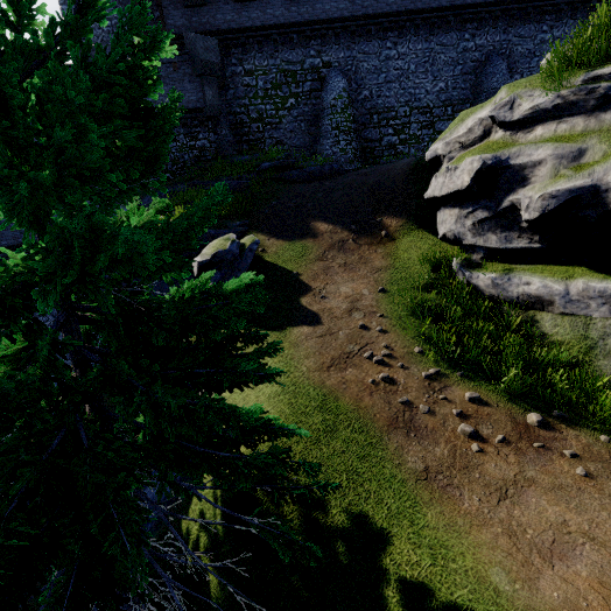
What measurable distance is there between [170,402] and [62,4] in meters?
31.9

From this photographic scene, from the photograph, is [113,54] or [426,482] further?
[426,482]

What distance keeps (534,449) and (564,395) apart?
2.08 m

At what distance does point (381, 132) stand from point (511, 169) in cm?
1778

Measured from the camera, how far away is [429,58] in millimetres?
24682

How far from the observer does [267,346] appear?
17.8 ft

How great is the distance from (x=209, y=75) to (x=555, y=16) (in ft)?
72.4

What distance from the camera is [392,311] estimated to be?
38.3 feet

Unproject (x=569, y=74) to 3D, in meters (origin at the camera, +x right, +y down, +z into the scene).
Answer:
(6.21, -5.43, 9.13)

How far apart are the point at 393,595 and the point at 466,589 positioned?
3.39 ft

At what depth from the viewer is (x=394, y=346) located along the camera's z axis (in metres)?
10.3

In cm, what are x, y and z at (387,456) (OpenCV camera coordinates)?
(164, 305, 749)

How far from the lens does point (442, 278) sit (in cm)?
1302

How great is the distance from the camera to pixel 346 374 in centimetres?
942

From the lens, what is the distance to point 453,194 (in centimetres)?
1138

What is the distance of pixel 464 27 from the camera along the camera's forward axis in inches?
952

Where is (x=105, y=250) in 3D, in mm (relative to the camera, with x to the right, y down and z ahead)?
(-1810, -495, 3327)

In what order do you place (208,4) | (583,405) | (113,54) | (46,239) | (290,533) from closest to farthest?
1. (46,239)
2. (113,54)
3. (290,533)
4. (583,405)
5. (208,4)

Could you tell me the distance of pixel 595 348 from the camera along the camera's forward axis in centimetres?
923

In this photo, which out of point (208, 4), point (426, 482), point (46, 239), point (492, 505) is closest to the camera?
point (46, 239)

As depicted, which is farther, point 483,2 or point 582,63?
point 483,2

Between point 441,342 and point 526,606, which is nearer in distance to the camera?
point 526,606

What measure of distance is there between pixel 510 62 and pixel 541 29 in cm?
249
